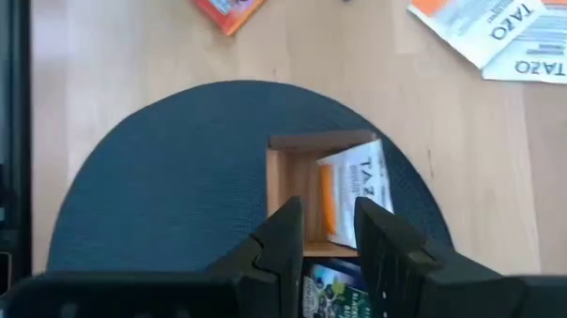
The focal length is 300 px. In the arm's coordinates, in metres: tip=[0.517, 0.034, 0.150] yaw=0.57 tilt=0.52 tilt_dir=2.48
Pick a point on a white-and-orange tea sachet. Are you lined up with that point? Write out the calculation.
White-and-orange tea sachet: at (357, 183)
Going straight down, the gripper lands at: (344, 214)
Gap right in the picture ≈ 0.011 m
Gap up in the picture ≈ 0.020 m
Picture right, in the arm's axes = (cos(yaw), sin(yaw)) = (cos(0.57), sin(0.57)) = (0.842, 0.540)
Picture up, in the arm's axes = (-sin(yaw), cos(yaw)) = (-0.540, 0.842)
Move = gap right × picture right + gap up × picture up = 0.011 × (0.842, 0.540) + 0.020 × (-0.540, 0.842) = (-0.002, 0.023) m
Target = tip + move = (0.517, 0.034) + (-0.002, 0.023) = (0.515, 0.057) m
Length of the move = √((-0.002)² + 0.023²) = 0.023 m
Lined up (within 0.02 m)? 0.023 ≥ 0.02, so no
